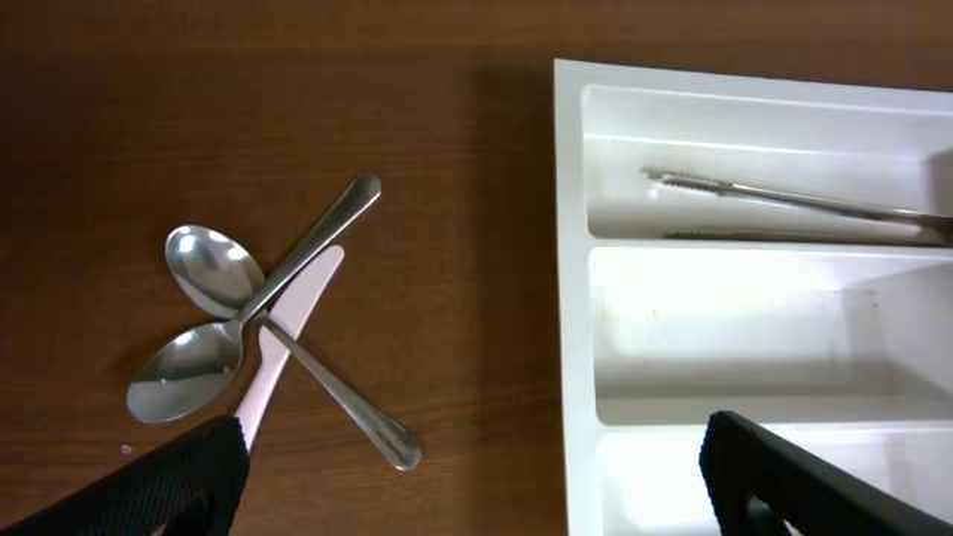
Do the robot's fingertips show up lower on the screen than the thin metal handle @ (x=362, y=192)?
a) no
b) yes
b
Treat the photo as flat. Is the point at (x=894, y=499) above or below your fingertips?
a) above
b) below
b
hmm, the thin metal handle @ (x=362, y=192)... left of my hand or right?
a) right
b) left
b
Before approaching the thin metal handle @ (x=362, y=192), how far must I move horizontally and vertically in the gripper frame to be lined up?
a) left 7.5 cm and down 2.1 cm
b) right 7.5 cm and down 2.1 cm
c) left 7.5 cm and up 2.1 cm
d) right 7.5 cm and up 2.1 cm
a
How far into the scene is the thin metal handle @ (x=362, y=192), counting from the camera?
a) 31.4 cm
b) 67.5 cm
a
